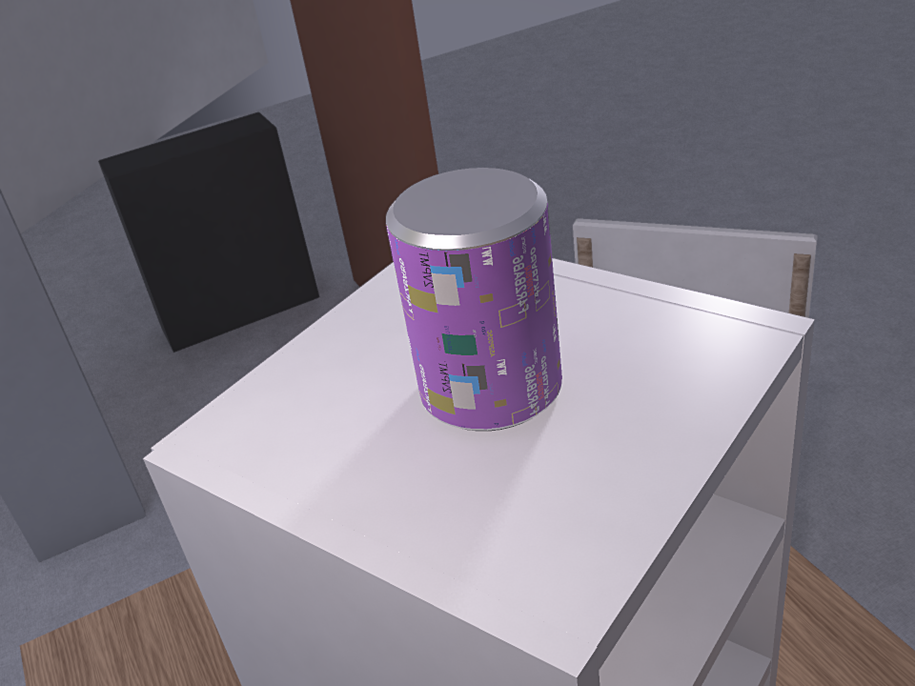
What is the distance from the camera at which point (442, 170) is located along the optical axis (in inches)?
157.57

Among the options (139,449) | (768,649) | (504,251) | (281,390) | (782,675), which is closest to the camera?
(504,251)

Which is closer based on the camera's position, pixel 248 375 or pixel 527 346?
pixel 527 346

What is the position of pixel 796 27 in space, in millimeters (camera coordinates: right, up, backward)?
(1761, 1642, -4870)

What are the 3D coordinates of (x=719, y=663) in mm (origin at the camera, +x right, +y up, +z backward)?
(181, -222, -650)

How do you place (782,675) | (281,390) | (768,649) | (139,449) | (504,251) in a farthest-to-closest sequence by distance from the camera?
(139,449), (782,675), (768,649), (281,390), (504,251)

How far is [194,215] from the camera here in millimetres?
2918

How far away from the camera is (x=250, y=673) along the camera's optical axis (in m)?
0.564

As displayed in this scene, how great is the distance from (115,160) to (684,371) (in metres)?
2.695

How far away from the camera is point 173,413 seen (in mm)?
2829

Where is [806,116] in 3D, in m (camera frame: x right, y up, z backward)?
(1.477, 0.957, -3.962)

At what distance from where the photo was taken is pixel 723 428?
1.445ft

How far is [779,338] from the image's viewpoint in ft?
1.610

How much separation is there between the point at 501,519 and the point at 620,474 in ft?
0.192

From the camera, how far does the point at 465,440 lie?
45.7 centimetres

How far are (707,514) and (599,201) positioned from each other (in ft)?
10.160

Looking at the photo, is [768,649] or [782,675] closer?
[768,649]

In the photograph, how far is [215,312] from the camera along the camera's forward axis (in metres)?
3.106

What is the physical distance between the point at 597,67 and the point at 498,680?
4.708 meters

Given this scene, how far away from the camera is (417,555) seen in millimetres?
400

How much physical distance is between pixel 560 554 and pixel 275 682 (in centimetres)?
24.1

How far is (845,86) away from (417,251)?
168.99 inches
